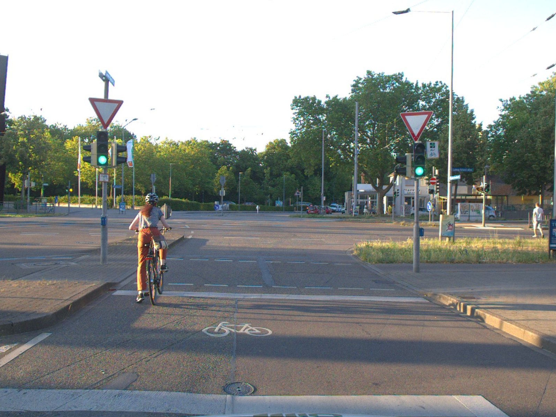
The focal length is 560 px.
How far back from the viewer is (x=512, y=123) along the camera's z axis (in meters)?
67.7

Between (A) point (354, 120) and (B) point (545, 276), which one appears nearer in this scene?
(B) point (545, 276)

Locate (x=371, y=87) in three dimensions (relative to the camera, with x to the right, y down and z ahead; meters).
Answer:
(10.50, -12.92, 63.18)

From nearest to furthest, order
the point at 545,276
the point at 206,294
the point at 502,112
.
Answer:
the point at 206,294 → the point at 545,276 → the point at 502,112

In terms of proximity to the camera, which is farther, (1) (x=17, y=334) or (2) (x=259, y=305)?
(2) (x=259, y=305)

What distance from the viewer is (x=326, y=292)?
1068 cm

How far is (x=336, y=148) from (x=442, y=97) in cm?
1475

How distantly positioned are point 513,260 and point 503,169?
193ft

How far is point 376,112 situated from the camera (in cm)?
6409

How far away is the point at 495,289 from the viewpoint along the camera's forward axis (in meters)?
10.6

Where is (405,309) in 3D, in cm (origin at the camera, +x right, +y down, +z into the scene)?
(204, 154, 903)

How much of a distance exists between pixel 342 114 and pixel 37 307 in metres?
59.4

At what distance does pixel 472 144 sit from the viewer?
5922 centimetres

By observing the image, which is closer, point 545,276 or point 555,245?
point 545,276

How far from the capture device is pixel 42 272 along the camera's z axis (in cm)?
1229

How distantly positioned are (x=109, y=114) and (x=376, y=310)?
27.7ft

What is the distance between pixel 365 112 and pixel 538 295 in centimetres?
5533

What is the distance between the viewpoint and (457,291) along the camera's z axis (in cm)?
1046

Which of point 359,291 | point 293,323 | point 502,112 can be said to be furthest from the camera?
point 502,112

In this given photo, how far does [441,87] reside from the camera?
68150mm

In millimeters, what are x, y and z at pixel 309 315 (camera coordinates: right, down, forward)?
(456, 1497, 8266)

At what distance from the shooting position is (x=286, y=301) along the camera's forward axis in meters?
9.61

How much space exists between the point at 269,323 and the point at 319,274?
19.7ft
